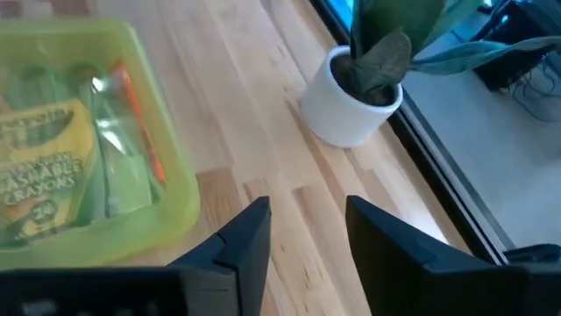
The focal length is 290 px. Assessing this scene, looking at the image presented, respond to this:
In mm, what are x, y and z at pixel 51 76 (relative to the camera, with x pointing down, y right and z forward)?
(-75, -212, 259)

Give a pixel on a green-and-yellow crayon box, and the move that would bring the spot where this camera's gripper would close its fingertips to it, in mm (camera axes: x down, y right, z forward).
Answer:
(45, 175), offset (-7, -174, 85)

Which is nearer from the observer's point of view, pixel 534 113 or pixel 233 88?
pixel 233 88

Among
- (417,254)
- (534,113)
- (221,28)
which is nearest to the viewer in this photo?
(417,254)

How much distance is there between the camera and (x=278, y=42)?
40.7 cm

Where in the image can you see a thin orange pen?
(132, 95)

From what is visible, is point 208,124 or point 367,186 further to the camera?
point 367,186

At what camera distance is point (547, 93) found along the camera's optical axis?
2577mm

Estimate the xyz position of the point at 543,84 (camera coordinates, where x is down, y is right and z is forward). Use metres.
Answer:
(-0.672, 2.334, 2.546)

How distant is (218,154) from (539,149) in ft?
8.771

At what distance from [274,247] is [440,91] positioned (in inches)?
85.09

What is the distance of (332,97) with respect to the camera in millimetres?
298

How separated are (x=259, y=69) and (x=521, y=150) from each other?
2399 mm

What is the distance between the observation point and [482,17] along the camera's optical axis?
273.2 cm

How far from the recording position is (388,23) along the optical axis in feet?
0.698

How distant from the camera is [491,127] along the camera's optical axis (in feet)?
6.648

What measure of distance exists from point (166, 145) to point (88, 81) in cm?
11.1

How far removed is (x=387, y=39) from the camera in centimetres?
21.2

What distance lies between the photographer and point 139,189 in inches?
9.10
